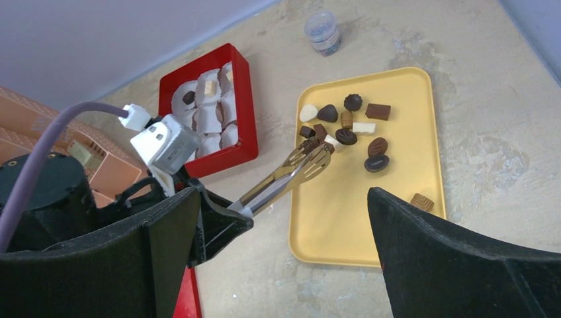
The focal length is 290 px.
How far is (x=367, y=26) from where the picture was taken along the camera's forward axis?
53.3cm

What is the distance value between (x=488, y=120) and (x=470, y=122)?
2.2 centimetres

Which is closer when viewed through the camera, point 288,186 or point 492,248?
point 492,248

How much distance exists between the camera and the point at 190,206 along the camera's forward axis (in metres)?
0.134

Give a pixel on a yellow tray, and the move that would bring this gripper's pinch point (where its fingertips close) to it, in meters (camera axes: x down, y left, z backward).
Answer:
(358, 205), offset (0.047, -0.110, -0.280)

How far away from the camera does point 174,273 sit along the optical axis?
4.59 inches

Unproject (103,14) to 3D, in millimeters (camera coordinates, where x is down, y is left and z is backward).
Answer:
(-353, 433, -674)

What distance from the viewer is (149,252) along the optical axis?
0.311 ft

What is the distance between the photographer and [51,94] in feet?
2.848

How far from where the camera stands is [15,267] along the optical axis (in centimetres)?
4.8

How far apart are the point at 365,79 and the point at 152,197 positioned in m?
0.383

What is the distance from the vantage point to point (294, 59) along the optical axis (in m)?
0.582

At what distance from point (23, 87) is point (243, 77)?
0.728m

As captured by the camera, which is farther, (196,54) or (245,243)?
(196,54)

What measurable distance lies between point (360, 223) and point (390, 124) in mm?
161

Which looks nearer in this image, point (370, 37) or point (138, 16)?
point (370, 37)

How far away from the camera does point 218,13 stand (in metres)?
0.713

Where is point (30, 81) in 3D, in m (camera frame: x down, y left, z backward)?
(-0.237, 0.733, -0.814)
